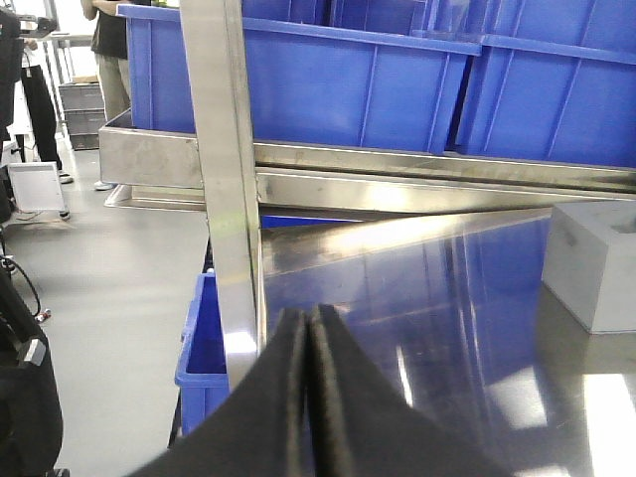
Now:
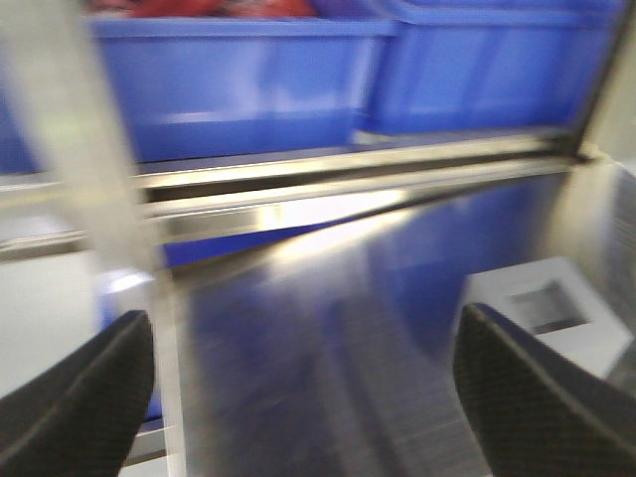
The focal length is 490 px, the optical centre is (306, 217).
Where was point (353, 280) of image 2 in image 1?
[432, 245]
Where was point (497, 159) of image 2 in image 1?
[581, 187]
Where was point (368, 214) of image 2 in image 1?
[449, 213]
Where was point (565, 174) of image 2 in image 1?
out of view
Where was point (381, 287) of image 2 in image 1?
[460, 251]
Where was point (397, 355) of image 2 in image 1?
[475, 288]
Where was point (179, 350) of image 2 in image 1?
[263, 269]
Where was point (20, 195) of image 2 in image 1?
[154, 145]
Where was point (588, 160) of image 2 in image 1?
out of view
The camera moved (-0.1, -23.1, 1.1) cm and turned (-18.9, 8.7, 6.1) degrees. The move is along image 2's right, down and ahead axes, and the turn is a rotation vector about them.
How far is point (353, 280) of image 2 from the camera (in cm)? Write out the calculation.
In image 1: (432, 245)
Lens distortion: small
Without the rotation = (432, 245) rotated by (18.9, -8.7, -6.1) degrees = (352, 71)
Shift in y = 71 - 280 = -209 px
Pixels from centre = 71 - 217 = -146 px
Depth = (focal length × move down - pixels from centre × move ahead) / shift = (490 × (-23.1) - (-146) × 1.1) / (-209) = (-11319 - (-160.6)) / (-209) = -11158.4 / (-209) = 53.4 cm
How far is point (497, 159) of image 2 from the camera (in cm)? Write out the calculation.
In image 1: (581, 187)
Lens distortion: small
Without the rotation = (581, 187) rotated by (18.9, -8.7, -6.1) degrees = (495, -3)
Shift in y = -3 - 159 = -162 px
Pixels from centre = -3 - 217 = -220 px
Depth = (focal length × move down - pixels from centre × move ahead) / shift = (490 × (-23.1) - (-220) × 1.1) / (-162) = (-11319 - (-242)) / (-162) = -11077 / (-162) = 68.4 cm
